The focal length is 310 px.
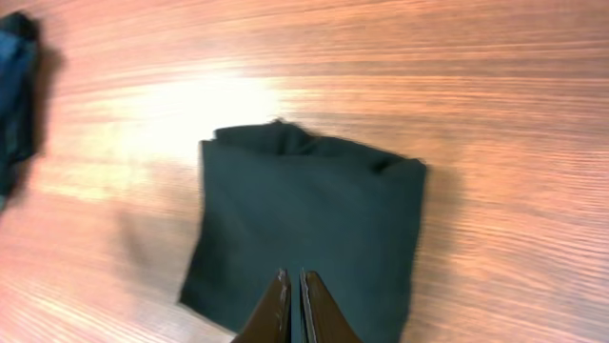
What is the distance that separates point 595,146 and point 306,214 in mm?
204

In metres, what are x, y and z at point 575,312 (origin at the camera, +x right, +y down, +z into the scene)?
(0.180, 0.093, 0.202)

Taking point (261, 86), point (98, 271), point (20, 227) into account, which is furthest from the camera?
point (20, 227)

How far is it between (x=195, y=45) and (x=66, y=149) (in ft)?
0.784

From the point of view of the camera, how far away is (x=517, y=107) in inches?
8.86

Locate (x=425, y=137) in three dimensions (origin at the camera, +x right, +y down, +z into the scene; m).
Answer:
(0.099, -0.026, 0.247)

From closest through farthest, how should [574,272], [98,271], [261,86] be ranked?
[574,272], [261,86], [98,271]

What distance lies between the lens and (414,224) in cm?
22.3

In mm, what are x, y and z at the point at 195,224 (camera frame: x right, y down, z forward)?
(-111, 56, 322)

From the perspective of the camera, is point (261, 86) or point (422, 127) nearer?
point (422, 127)

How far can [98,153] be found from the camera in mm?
389

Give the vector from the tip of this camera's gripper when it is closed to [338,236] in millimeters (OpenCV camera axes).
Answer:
(28, 15, 139)

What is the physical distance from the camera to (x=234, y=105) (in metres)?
0.318

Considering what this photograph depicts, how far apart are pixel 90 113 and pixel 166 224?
0.197 m

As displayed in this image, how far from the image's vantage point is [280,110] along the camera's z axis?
0.298 m

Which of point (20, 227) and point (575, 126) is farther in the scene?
point (20, 227)

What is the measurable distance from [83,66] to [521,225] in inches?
20.86

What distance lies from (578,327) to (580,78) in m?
0.167

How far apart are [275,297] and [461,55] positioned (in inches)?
9.75

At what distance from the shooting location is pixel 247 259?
28.3 cm

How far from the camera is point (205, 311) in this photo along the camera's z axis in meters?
0.294

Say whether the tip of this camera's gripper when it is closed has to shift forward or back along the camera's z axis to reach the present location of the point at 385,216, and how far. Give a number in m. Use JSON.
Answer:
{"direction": "forward", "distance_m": 0.124}

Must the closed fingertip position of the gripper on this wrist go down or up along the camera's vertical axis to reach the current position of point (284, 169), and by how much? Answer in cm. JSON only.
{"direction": "up", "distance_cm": 3.6}

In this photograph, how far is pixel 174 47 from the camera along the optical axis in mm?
358

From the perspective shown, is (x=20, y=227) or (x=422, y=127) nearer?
(x=422, y=127)

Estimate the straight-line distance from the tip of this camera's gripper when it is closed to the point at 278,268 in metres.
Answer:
0.184

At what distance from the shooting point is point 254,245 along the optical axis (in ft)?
0.908
